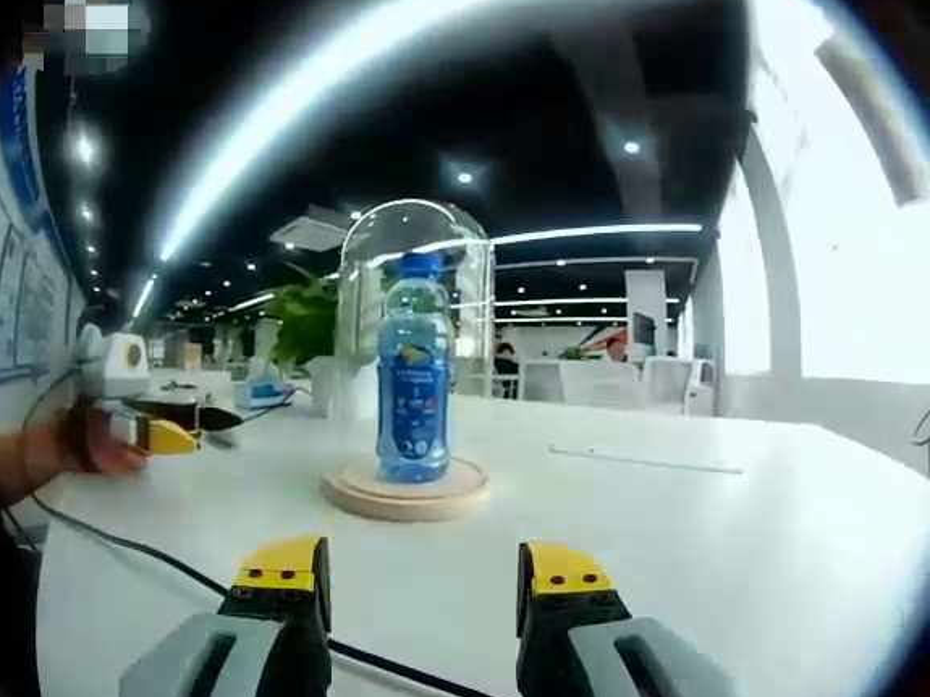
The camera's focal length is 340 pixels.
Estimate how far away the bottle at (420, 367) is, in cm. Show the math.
Actual size ≈ 6.2 cm
Edges: (378, 367), (449, 368)
Apparent size = √((449 - 378)² + (368 - 367)²) = 71 px
Depth = focal length × actual size / apparent size = 340 × 6.2 / 71 = 29.7 cm
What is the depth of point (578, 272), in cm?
477.2
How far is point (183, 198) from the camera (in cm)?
269.6
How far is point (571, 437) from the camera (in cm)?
56.9
